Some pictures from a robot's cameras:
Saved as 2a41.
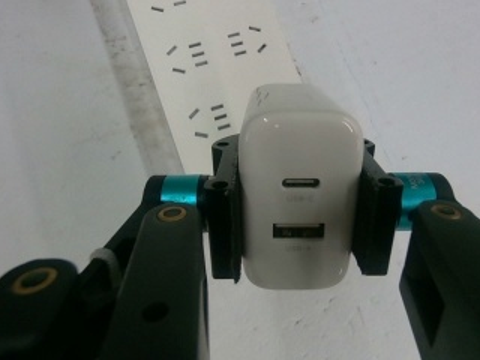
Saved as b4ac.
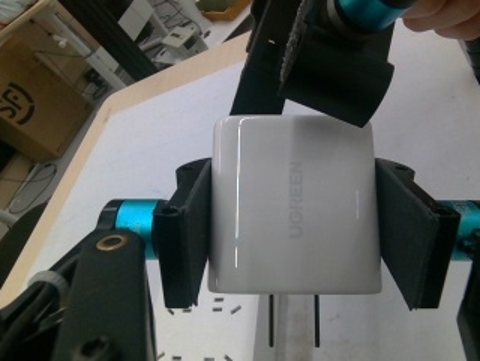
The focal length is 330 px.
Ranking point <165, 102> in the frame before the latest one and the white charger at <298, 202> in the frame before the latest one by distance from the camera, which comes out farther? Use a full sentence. Comparing how far point <165, 102> in the frame before the latest one and the white charger at <298, 202> in the frame before the latest one are from the camera, the farther is point <165, 102> in the frame before the latest one.
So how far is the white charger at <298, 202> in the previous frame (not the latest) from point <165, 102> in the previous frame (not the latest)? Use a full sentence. The distance of the white charger at <298, 202> in the previous frame (not the latest) from point <165, 102> in the previous frame (not the latest) is about 13.4 centimetres.
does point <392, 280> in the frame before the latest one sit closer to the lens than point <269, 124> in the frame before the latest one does no
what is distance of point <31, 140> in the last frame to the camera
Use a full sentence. The depth of point <31, 140> in the last frame is 228.5 centimetres.
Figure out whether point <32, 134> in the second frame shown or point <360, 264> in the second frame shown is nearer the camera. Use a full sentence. Measured from the camera, the closer of point <360, 264> in the second frame shown and point <32, 134> in the second frame shown is point <360, 264> in the second frame shown.
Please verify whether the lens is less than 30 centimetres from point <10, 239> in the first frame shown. yes
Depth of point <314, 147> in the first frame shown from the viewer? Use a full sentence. The depth of point <314, 147> in the first frame shown is 8.3 centimetres.
